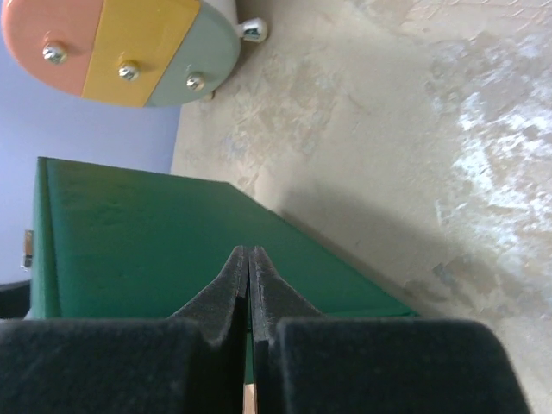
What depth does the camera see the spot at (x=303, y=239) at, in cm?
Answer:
The camera is 31.5cm from the spot at (x=303, y=239).
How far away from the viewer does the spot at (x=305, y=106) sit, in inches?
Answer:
The depth is 14.3in.
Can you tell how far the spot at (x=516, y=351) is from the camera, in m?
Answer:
Maybe 0.208m.
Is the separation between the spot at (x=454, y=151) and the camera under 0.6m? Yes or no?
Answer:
Yes
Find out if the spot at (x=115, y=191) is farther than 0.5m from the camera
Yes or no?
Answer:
No
